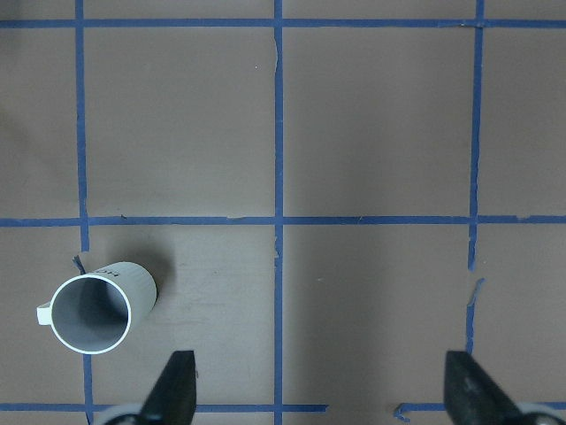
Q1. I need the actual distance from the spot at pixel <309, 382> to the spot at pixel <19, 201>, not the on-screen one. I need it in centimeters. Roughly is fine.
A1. 43 cm

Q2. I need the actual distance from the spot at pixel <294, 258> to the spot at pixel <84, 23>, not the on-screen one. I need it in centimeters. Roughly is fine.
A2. 39 cm

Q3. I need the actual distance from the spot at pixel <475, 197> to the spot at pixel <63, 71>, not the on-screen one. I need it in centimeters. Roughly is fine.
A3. 53 cm

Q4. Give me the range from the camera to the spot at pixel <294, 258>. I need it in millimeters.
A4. 514 mm

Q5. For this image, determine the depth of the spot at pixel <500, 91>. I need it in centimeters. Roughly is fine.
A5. 50 cm

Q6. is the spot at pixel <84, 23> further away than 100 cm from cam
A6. No

